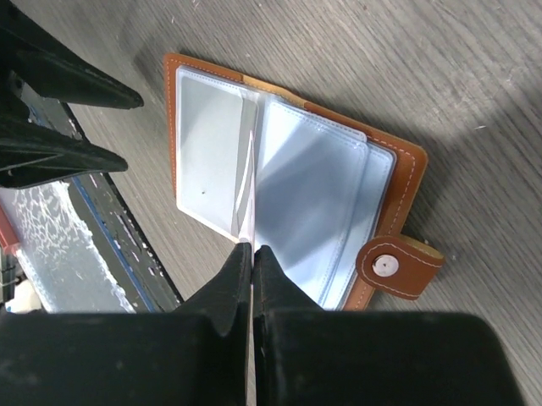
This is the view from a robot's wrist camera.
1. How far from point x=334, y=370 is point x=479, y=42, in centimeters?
Somewhere around 13 centimeters.
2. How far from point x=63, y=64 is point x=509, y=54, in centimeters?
Somewhere around 22 centimeters.
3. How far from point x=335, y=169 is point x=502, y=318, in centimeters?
Somewhere around 9 centimeters.
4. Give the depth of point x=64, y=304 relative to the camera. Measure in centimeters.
I'd say 61 centimeters.
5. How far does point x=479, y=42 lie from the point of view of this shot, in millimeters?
Close to 121 millimeters.
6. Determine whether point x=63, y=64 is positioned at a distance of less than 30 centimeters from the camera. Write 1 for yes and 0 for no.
1
